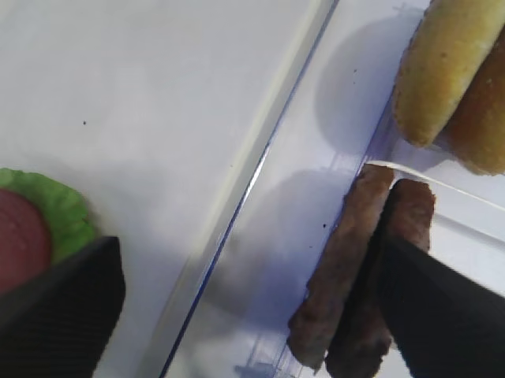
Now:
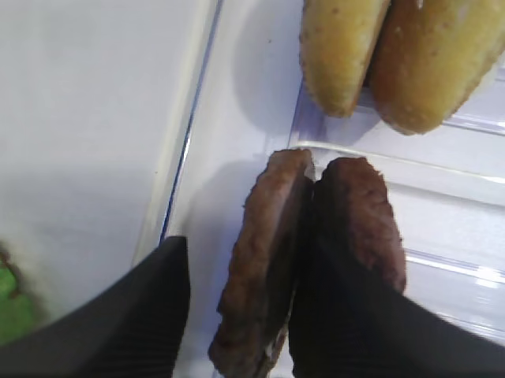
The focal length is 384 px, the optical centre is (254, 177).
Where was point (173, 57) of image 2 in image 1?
[268, 70]
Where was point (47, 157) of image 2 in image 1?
[143, 135]
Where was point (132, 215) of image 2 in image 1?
[205, 199]
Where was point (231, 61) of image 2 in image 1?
[319, 82]
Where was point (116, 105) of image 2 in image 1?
[211, 102]
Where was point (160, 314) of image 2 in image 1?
on the gripper
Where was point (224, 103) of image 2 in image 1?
[305, 118]
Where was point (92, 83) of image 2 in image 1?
[194, 80]
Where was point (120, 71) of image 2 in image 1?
[220, 74]
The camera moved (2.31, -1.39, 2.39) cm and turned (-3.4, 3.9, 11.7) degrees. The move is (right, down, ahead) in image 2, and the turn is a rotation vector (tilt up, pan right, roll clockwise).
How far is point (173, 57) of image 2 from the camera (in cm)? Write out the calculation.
In image 1: (268, 70)
Lens distortion: small
Without the rotation = (268, 70) rotated by (3.4, -3.9, -11.7) degrees = (217, 47)
Shift in x = 217 − 173 = 44 px
Pixels from centre = 217 − 254 = -37 px
Depth = (focal length × move right − pixels from centre × move ahead) ÷ shift = (384 × 2.31 − (-37) × 2.39) ÷ 44 = (887.04 − (-88.43)) ÷ 44 = 975.47 ÷ 44 = 22.2 cm
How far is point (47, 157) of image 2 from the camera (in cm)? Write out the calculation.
In image 1: (143, 135)
Lens distortion: small
Without the rotation = (143, 135) rotated by (3.4, -3.9, -11.7) degrees = (105, 138)
Shift in x = 105 − 47 = 58 px
Pixels from centre = 105 − 254 = -149 px
Depth = (focal length × move right − pixels from centre × move ahead) ÷ shift = (384 × 2.31 − (-149) × 2.39) ÷ 58 = (887.04 − (-356.11)) ÷ 58 = 1243.15 ÷ 58 = 21.4 cm
